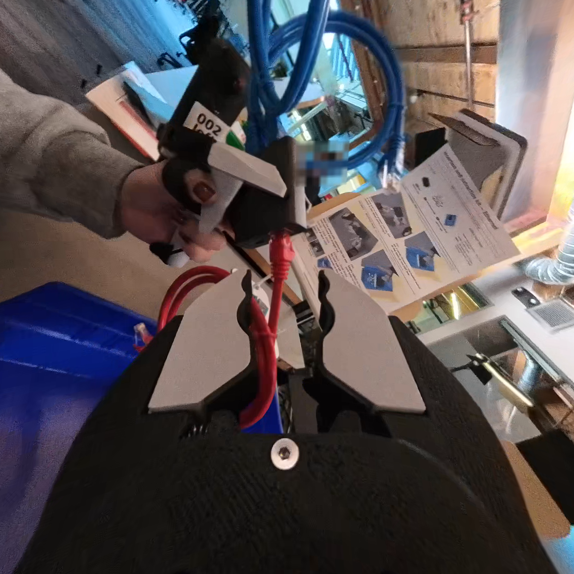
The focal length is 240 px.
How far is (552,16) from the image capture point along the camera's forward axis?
55.96 inches

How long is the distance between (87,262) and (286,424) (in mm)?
502

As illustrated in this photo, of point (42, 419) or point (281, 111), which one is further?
point (42, 419)

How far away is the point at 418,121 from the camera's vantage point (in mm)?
4738

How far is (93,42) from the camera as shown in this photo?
1.96m

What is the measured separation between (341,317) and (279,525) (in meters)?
0.06

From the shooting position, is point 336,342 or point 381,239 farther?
point 381,239

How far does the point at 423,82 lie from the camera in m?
4.20

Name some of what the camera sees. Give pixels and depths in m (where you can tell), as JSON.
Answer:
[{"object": "black switch box", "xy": [264, 214], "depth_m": 0.154}, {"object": "red ethernet cord", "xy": [276, 298]}]

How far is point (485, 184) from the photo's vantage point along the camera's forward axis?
1.648ft

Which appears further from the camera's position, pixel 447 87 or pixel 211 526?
pixel 447 87

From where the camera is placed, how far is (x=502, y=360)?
416.2 cm

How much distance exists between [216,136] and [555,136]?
9.915 feet

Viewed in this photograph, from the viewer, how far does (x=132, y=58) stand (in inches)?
96.13

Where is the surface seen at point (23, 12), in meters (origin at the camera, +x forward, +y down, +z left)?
(1.437, -1.636, 1.574)

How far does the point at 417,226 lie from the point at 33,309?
0.66 meters

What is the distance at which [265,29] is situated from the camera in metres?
0.13

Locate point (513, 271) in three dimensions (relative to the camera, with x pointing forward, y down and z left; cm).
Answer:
(354.8, -22.7, -334.1)
